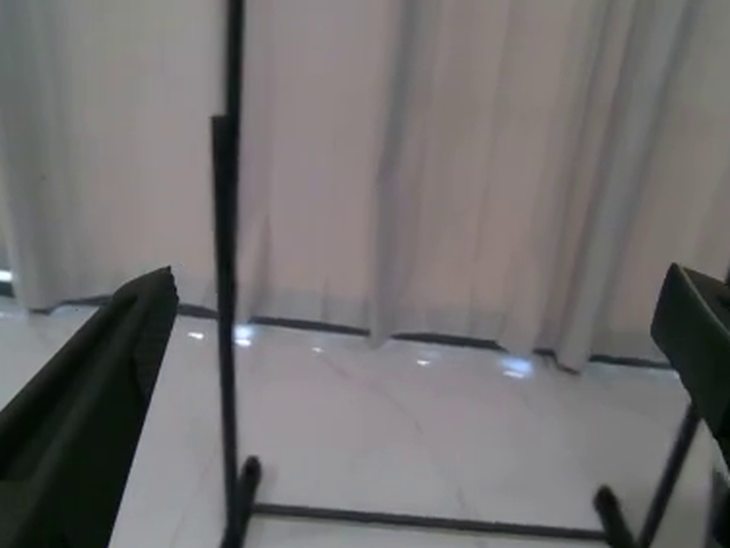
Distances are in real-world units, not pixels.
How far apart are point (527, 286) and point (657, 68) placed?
1.977ft

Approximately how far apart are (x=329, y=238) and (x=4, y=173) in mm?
829

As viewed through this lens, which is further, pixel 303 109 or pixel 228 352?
pixel 303 109

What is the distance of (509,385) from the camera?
1.63 metres

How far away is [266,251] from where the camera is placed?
1754 mm

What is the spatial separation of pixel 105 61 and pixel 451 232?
968 millimetres

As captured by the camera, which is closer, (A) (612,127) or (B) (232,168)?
(B) (232,168)

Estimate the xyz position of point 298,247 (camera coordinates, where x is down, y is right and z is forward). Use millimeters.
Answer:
(-70, -183, 1744)

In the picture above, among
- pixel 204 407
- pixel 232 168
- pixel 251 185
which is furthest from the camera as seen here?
pixel 251 185

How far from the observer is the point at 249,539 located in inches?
43.29

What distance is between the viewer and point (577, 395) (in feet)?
5.32

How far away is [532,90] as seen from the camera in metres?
1.54

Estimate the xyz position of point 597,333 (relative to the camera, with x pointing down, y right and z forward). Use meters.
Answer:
(0.166, 0.646, 1.737)

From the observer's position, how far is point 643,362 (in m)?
1.78

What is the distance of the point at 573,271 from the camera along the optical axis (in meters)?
1.65

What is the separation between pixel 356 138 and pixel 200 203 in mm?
446

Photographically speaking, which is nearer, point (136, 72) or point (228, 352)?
point (228, 352)

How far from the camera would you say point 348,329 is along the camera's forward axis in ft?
5.91

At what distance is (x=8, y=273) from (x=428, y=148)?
48.82 inches

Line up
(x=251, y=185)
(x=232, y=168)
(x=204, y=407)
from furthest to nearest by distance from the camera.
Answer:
(x=251, y=185) > (x=204, y=407) > (x=232, y=168)

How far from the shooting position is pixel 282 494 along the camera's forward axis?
1.21 meters

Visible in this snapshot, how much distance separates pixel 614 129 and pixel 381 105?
55.9 centimetres

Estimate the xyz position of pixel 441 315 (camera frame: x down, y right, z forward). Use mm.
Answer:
(122, 220, 1796)
